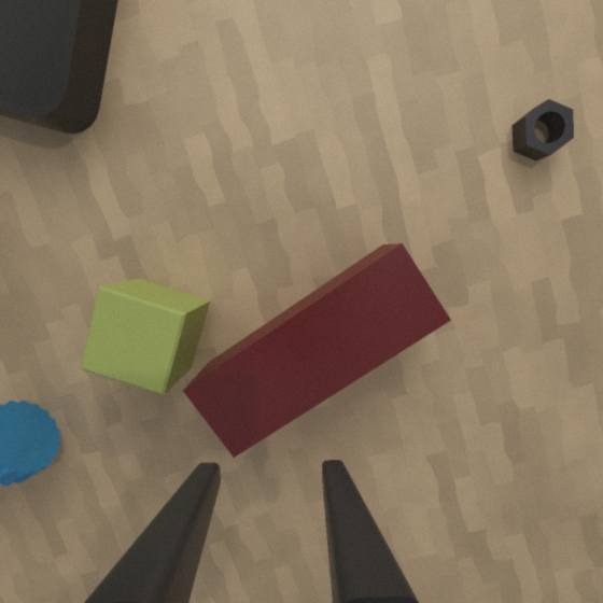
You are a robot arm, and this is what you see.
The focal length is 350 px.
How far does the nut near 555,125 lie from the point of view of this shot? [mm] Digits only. 200
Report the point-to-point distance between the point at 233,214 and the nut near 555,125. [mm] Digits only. 193
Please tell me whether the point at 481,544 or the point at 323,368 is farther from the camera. point at 481,544
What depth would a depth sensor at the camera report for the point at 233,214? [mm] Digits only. 218
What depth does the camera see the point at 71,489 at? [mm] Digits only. 249
